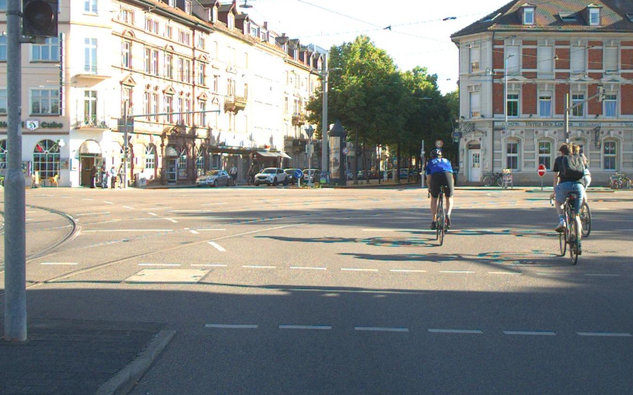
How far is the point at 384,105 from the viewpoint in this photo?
68.7 meters

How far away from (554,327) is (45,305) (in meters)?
4.98

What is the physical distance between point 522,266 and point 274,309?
497 centimetres

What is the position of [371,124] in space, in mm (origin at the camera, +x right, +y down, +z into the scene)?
(4961, -6208, 68389)

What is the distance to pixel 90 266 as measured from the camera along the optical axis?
10.5m

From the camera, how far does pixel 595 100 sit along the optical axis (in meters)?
57.4

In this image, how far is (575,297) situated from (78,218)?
554 inches

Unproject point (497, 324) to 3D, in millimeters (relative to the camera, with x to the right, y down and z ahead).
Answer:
(1742, 1163, 7397)

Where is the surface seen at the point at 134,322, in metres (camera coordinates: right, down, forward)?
(-1.66, 1.08, 7.07)

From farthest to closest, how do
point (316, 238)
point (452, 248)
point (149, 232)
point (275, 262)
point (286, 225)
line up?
point (286, 225)
point (149, 232)
point (316, 238)
point (452, 248)
point (275, 262)

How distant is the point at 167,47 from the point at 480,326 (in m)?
63.5

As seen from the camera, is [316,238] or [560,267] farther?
[316,238]

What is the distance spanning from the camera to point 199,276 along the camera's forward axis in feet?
31.7

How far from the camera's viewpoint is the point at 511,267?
36.8 ft

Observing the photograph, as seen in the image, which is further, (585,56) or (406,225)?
(585,56)

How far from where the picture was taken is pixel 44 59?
57451 millimetres

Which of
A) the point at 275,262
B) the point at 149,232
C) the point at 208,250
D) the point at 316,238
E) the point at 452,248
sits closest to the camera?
the point at 275,262

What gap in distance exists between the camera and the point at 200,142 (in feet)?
244

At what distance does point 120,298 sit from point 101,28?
5377 cm

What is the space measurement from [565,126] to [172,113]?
28.6 metres

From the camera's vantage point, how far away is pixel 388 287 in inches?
367

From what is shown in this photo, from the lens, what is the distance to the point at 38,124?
188 ft

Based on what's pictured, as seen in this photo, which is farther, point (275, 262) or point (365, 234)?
point (365, 234)
